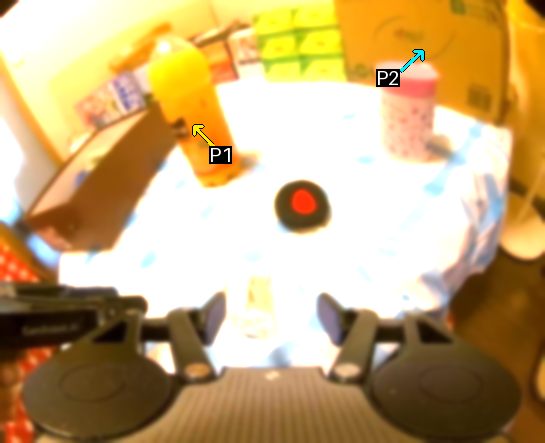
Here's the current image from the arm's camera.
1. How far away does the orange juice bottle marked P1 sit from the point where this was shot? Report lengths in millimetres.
approximately 327mm
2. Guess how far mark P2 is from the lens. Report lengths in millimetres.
approximately 352mm
